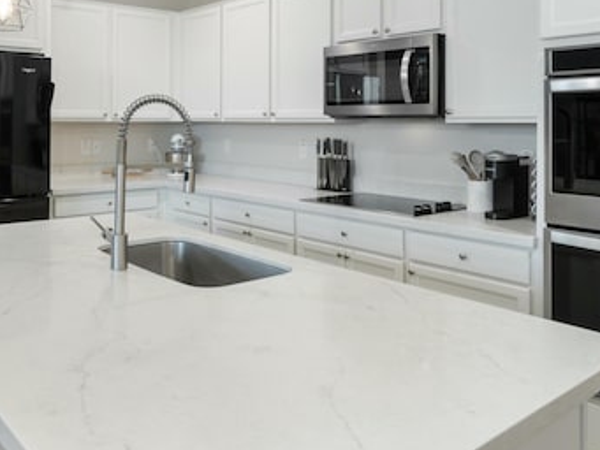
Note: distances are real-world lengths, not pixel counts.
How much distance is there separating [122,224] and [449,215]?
168cm

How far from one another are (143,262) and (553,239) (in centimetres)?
153

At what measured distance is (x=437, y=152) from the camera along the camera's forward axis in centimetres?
361

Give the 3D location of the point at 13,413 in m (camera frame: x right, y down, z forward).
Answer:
(-0.42, 0.28, 1.00)

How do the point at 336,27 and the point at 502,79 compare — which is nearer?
the point at 502,79

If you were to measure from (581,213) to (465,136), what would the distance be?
1131mm

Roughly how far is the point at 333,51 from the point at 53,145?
7.90 ft

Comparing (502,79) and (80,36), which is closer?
(502,79)

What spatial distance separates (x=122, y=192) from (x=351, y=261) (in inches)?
64.6

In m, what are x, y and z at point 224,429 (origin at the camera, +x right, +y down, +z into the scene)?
(-0.11, 0.28, 0.94)

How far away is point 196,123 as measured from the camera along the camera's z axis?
17.5 feet

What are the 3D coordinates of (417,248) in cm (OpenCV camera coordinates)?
(53, 10, 299)

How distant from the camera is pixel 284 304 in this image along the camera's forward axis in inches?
62.6

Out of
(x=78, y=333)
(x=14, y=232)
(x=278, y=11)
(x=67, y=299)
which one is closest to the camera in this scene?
(x=78, y=333)

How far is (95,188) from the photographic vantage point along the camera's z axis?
435 cm

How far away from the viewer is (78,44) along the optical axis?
4536 mm

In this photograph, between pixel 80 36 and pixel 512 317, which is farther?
pixel 80 36

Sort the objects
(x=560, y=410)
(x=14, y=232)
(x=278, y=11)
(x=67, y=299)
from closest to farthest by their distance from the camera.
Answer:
1. (x=560, y=410)
2. (x=67, y=299)
3. (x=14, y=232)
4. (x=278, y=11)

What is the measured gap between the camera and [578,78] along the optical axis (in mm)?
2344

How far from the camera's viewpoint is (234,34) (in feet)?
14.6

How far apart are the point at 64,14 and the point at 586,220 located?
366 centimetres

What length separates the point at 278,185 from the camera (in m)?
4.59

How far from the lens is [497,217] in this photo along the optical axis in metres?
2.94
